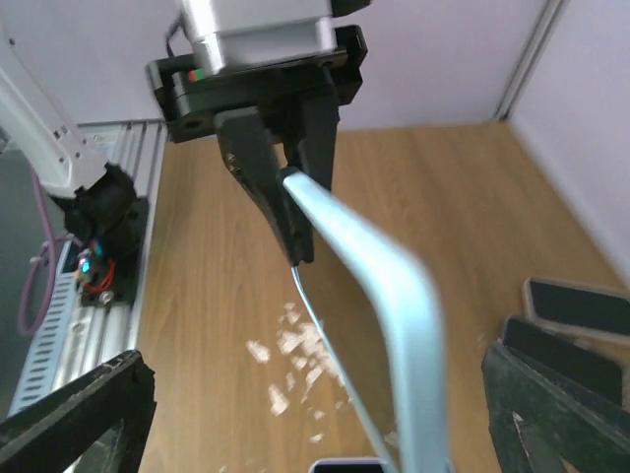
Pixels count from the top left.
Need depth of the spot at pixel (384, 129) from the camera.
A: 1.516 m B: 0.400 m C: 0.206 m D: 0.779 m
D
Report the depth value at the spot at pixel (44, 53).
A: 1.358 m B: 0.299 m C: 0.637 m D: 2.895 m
C
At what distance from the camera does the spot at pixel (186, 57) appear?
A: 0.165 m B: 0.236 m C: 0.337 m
A
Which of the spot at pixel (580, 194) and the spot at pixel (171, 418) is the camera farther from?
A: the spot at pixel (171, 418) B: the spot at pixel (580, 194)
B
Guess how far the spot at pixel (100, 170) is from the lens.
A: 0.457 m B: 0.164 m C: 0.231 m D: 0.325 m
A
